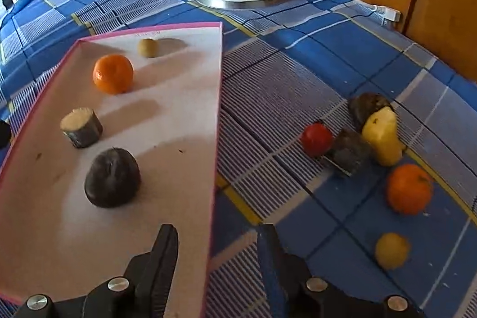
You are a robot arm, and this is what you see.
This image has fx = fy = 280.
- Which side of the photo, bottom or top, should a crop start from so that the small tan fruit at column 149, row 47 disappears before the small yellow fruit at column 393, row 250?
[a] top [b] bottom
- a
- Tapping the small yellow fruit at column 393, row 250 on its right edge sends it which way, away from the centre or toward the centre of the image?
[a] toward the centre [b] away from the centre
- a
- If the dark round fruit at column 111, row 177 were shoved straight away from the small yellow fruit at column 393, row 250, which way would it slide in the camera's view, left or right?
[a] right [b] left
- b
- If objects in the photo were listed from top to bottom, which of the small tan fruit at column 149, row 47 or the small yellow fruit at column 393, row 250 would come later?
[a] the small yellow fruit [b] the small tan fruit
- a
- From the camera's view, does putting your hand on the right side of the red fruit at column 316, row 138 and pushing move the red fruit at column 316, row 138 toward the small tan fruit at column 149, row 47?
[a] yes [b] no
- a
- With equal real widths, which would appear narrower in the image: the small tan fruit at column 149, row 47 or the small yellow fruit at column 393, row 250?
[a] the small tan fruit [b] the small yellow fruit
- a
